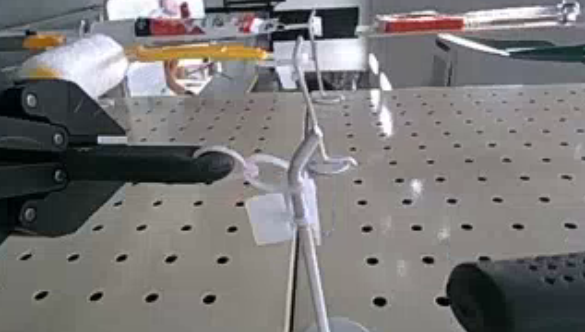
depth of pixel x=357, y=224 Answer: The depth is 247 millimetres.
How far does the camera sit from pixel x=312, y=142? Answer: It's 117 millimetres away.
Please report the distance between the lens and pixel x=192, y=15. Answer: It's 2169 millimetres away.
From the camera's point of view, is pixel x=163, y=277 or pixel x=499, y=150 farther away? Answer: The more distant is pixel x=499, y=150.
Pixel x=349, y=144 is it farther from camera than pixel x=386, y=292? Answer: yes
